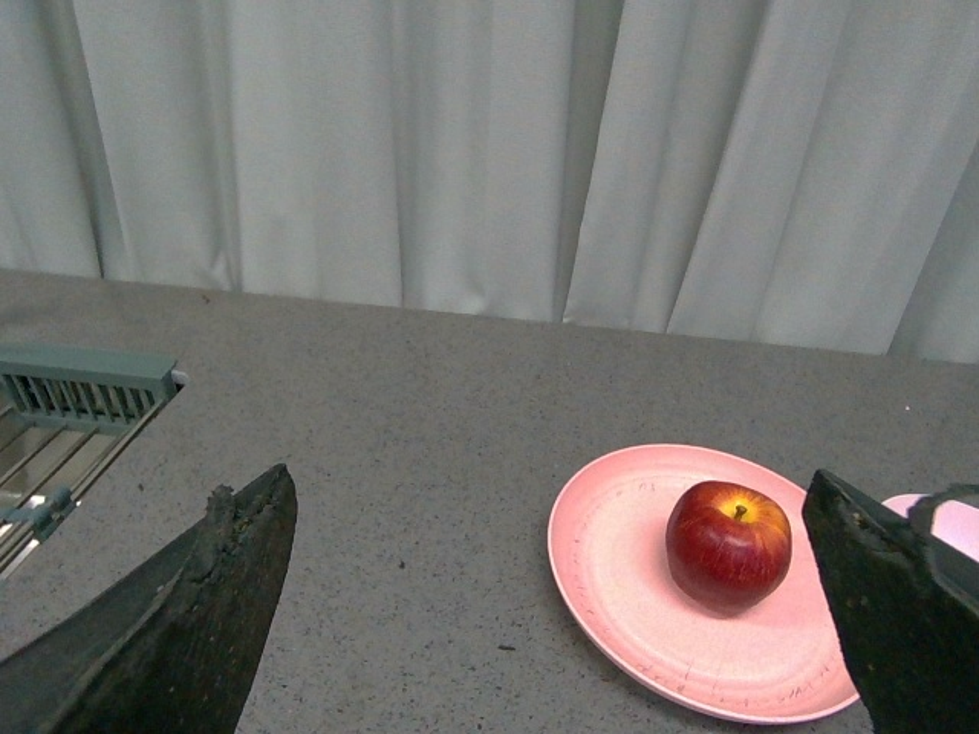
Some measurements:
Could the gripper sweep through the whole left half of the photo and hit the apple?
no

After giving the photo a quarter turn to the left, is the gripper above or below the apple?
below

